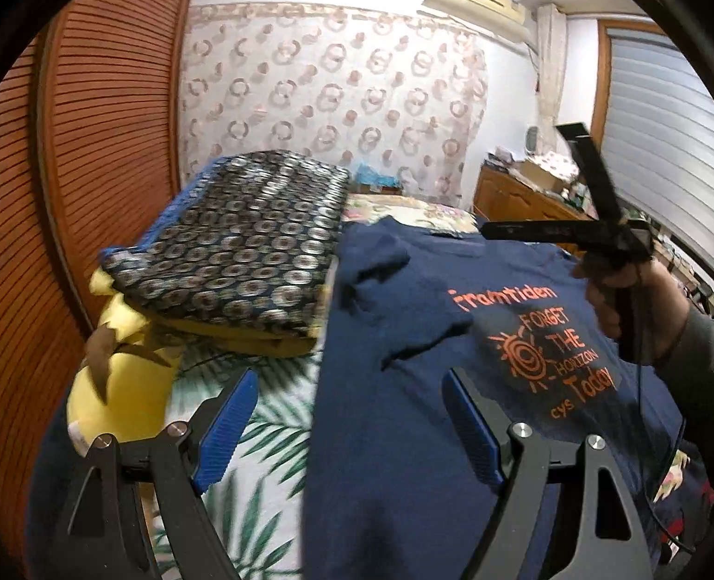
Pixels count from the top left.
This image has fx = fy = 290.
Is the camera more than 0.25 feet away from pixel <263, 406>?
yep

What is the distance between the camera and pixel <564, 304>? Reply in plain English.
The distance from the camera to pixel <564, 304> is 1.1 feet.

camera-to-pixel <530, 141> minus camera-to-pixel <570, 231>? Reply in plain English.
The offset in depth of pixel <530, 141> relative to pixel <570, 231> is 5.4 feet.

How distant is pixel <564, 304> from pixel <263, 406>? Reply in plain English.
Measured point to point, pixel <263, 406> and pixel <564, 304> are 1.4 feet apart.

